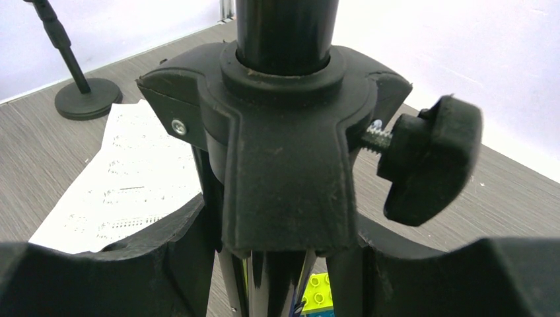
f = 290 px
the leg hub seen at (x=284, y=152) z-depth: 6.7 centimeters.
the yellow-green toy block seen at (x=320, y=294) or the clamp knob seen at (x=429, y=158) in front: The clamp knob.
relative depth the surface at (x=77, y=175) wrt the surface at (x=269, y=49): 34.6 centimeters.
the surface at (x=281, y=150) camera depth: 6.7 centimeters.
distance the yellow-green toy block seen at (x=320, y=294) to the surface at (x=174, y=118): 24.5 centimeters.
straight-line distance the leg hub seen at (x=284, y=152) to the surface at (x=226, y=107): 2.0 centimeters.
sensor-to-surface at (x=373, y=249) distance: 7.2 centimeters.
